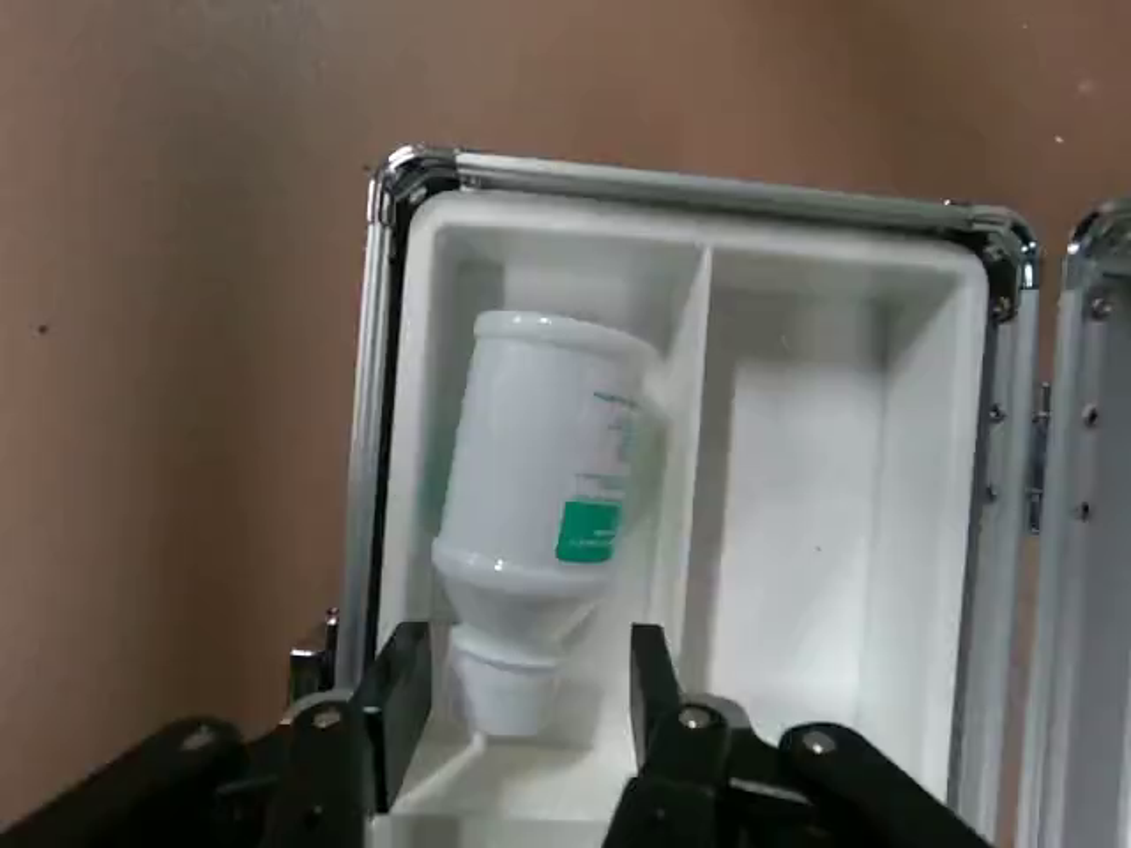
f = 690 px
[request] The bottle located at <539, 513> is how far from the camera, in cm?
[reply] The depth is 15.5 centimetres.
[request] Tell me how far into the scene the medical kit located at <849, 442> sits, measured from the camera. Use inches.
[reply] I'd say 7.9 inches.
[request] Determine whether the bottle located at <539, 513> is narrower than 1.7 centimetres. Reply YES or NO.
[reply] NO
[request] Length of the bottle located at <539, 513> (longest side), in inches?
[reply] Roughly 4.0 inches.
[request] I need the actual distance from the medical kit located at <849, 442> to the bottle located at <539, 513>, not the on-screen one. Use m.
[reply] About 0.102 metres.
